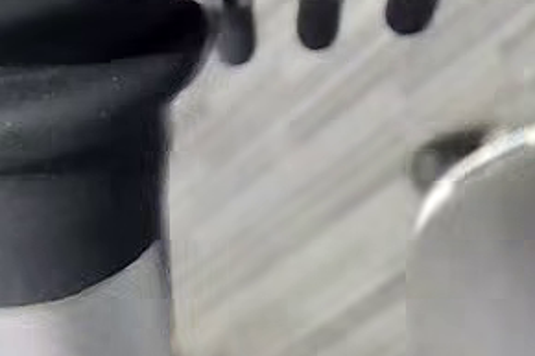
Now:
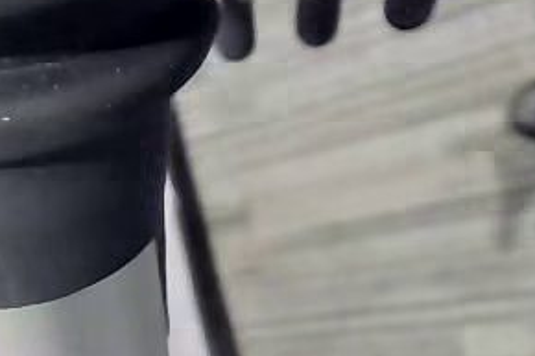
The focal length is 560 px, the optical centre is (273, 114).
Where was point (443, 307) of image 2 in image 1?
out of view
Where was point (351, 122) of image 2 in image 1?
[289, 232]
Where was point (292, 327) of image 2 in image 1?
out of view
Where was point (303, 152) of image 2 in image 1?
[258, 274]
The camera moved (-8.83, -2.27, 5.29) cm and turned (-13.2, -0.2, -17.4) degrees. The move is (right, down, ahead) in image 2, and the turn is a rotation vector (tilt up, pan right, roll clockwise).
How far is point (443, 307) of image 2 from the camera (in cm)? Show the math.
Match in image 1: out of view, so can't triangulate
Estimated depth ~ 61.3 cm
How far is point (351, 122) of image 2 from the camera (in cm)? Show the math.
Match in image 1: (289, 232)
Lens distortion: small
Without the rotation = (289, 232) rotated by (13.2, 0.2, 17.4) degrees = (275, 103)
Shift in x = 275 - 351 = -76 px
Pixels from centre = 275 - 273 = 2 px
Depth = (focal length * move right - pixels from centre * move ahead) / shift = (560 * (-8.83) - 2 * 5.29) / (-76) = (-4944.8 - 10.58) / (-76) = -4955.38 / (-76) = 65.2 cm
